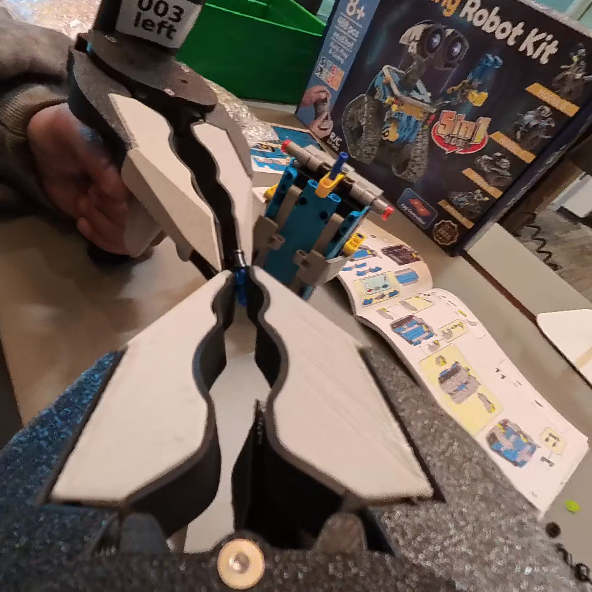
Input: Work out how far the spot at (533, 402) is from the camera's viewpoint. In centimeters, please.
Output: 37.2 cm
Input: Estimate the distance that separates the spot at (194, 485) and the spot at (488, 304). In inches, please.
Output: 18.1 in
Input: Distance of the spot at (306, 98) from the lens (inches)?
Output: 23.6 in
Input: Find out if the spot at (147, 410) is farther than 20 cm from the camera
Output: no
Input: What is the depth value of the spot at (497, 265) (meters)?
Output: 0.552 m
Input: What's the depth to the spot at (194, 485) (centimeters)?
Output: 6.7 cm
